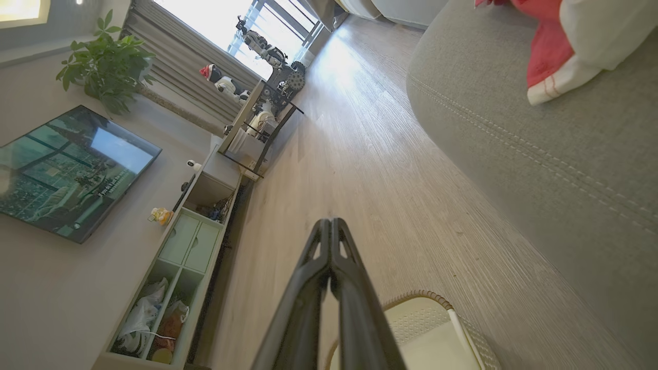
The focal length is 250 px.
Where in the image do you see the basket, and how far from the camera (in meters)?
[437,329], 0.437 meters

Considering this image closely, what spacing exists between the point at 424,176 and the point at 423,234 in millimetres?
183

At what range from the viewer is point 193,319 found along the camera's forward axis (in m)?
1.429

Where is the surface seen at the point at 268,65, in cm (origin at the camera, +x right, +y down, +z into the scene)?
(-82.4, -163.4, 350.3)

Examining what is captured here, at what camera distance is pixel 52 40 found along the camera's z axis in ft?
8.371

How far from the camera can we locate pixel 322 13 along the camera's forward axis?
2.879 meters

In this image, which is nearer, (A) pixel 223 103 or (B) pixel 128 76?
(B) pixel 128 76

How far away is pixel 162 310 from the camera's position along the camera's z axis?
1401mm

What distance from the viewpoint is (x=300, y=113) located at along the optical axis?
2.443m

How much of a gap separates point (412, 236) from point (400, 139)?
1.302 feet

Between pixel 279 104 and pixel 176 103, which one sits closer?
pixel 176 103

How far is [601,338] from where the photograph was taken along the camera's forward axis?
325 millimetres

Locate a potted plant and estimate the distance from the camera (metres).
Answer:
[105, 71], 2.389 metres

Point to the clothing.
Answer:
(560, 51)

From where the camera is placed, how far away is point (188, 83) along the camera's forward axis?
3.373 metres

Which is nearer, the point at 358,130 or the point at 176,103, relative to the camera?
the point at 358,130

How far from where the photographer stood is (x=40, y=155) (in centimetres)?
171.2

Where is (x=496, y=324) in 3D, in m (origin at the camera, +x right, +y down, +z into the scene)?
(0.288, 0.239, 0.431)

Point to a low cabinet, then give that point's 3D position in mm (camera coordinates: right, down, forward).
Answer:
[190, 246], at (-905, 408, 1679)

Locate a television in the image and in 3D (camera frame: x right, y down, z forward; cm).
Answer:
(67, 169), at (-185.1, -10.5, 176.6)

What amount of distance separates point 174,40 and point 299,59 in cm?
159.2

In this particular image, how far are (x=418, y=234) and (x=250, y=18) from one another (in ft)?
12.095
